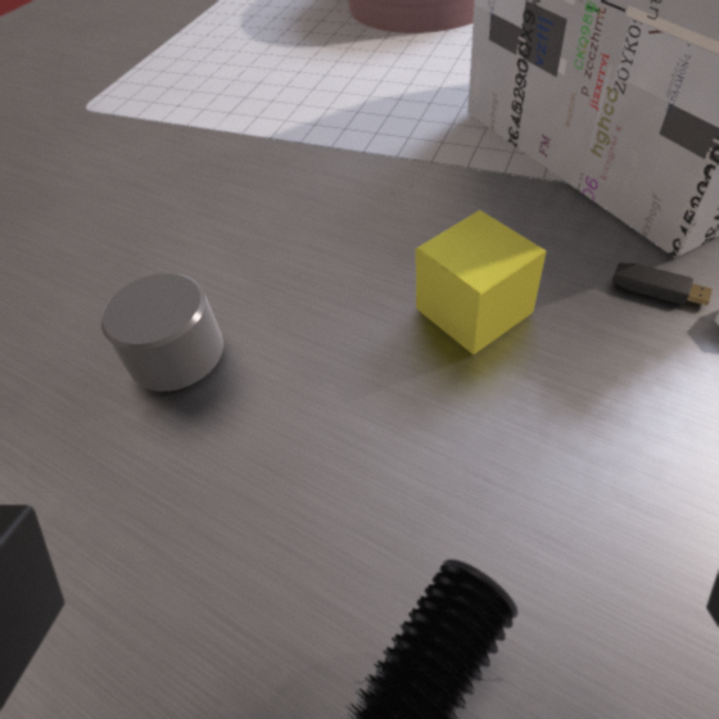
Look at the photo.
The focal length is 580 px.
In the actual world, pixel <460, 374> is how far from the cylinder at <163, 331>?
about 0.100 m
Tell me how far into the scene the box at <610, 103> sits, measured from the camera.
about 0.219 m
Please compute the straight-line distance between the block at <478, 280> and the box at <610, 103>.
about 0.099 m
what's the real distance the plug at <660, 284> to pixel <215, 589>
about 0.181 m
Give me the range from the camera to the block at <478, 280>.
about 0.183 m
